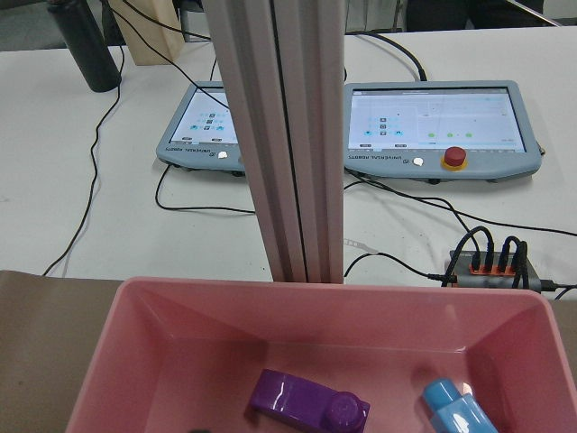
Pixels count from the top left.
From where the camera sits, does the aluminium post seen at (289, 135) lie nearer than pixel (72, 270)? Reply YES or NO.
YES
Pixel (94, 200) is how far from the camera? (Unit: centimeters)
70 cm
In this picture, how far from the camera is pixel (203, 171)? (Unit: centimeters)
71 cm
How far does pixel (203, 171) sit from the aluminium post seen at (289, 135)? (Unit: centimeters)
50 cm
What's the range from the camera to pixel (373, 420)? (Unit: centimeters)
35 cm
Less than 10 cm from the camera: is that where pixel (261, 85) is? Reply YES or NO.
NO
